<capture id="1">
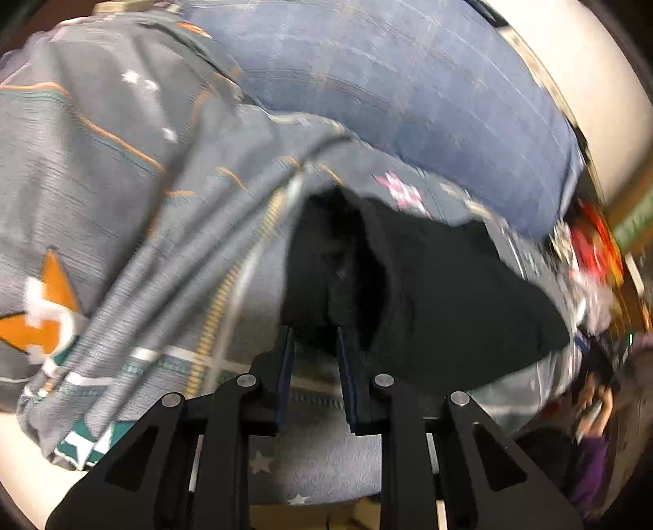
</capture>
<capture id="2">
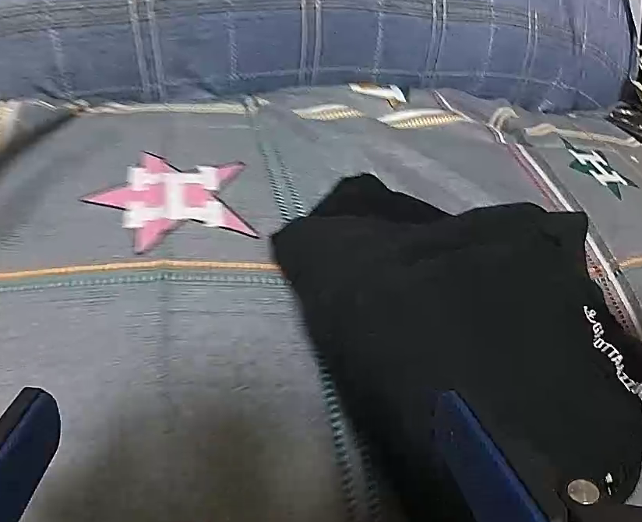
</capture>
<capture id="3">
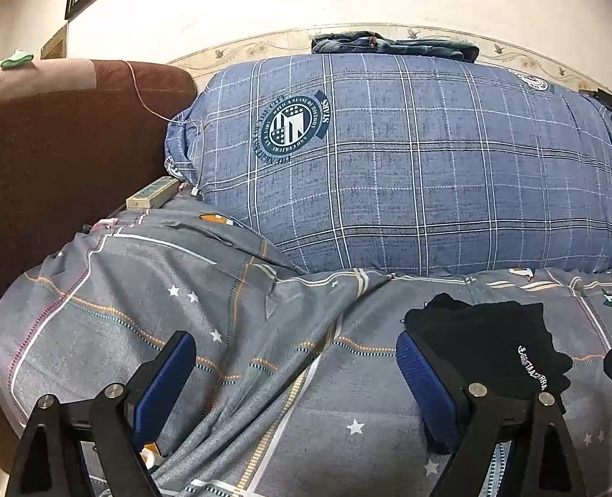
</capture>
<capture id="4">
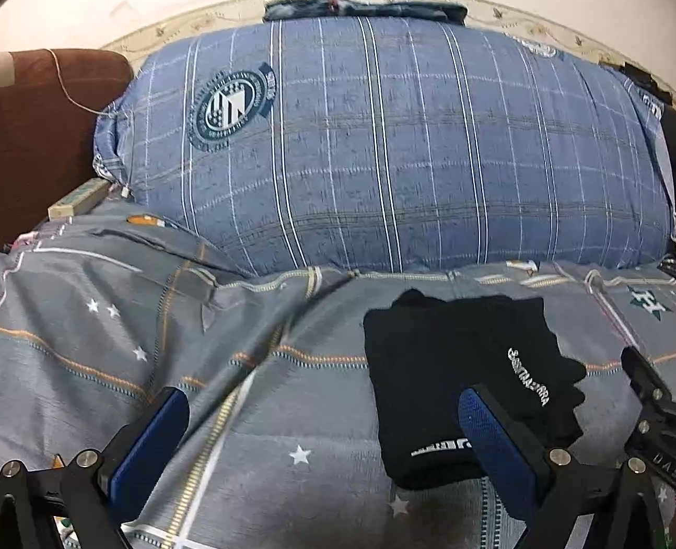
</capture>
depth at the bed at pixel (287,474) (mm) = 209
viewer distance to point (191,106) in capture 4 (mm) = 449
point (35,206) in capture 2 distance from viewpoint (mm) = 245
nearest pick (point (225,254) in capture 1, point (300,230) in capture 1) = point (225,254) in capture 1
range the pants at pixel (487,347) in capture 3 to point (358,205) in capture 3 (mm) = 328
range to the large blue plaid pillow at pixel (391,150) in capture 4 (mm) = 464
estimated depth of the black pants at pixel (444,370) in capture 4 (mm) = 234
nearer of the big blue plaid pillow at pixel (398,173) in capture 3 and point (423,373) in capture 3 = point (423,373) in capture 3
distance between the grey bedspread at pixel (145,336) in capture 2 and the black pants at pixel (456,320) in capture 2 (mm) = 137
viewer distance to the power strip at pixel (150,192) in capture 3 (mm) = 483
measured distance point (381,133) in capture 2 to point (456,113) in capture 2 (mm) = 138
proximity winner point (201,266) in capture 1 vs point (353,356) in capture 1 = point (353,356) in capture 1
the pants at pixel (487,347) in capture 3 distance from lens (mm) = 226
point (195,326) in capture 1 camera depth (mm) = 138
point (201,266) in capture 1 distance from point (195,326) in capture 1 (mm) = 37
